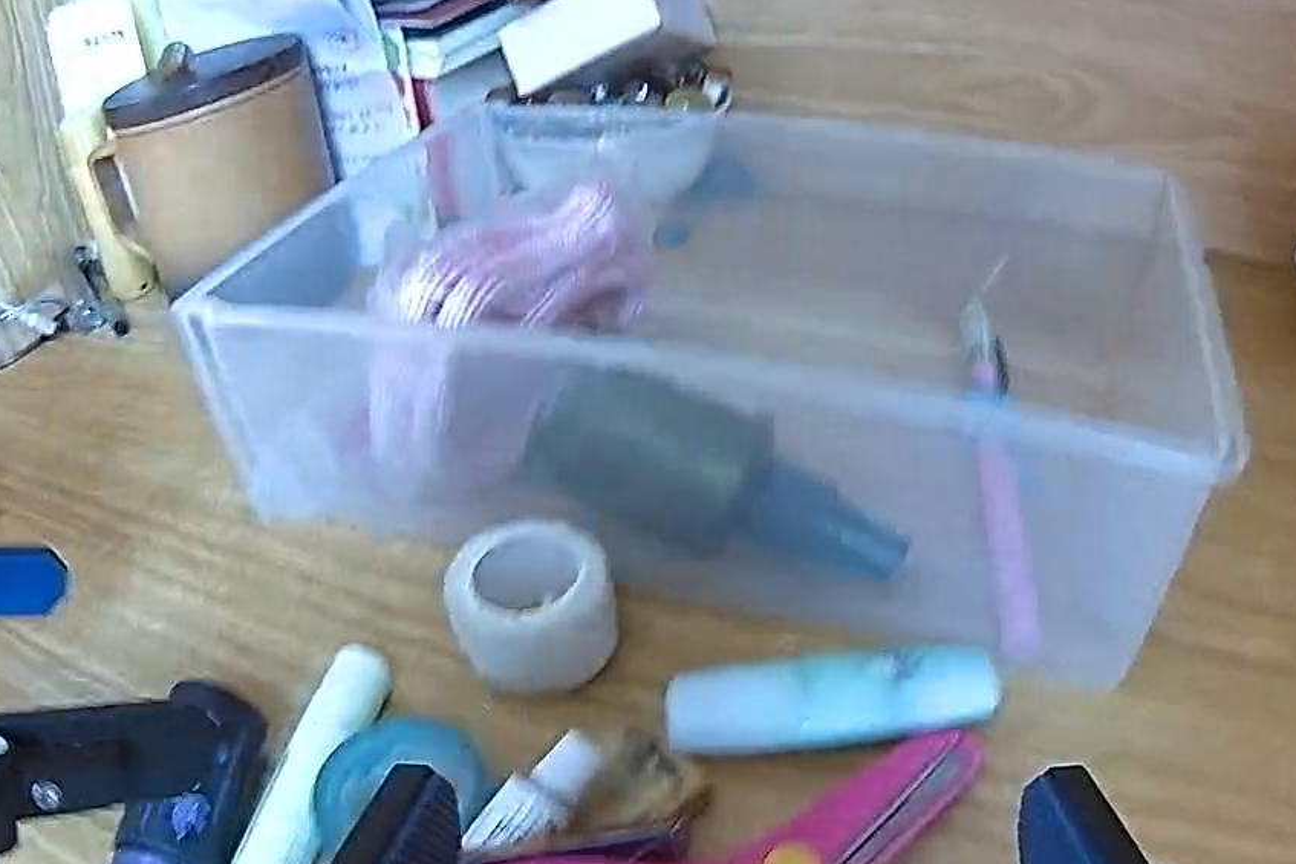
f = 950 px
How far is it from the pink pen located at <984, 361> over to the white tape roll located at <525, 589>? (Unit: centimetres) Format: JSON
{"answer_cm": 16.5}
Tell me how far into the scene the pink pen located at <984, 361> sits, measured from the camera. (Unit: centimetres) Format: JSON
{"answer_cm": 29.6}
Looking at the picture, what's the actual width of the white tape roll located at <525, 589>? (Unit: centimetres) Format: JSON
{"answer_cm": 3.8}
Estimate how far from the lens the white tape roll located at <525, 589> is. (Unit: centimetres) Format: JSON
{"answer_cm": 22.6}
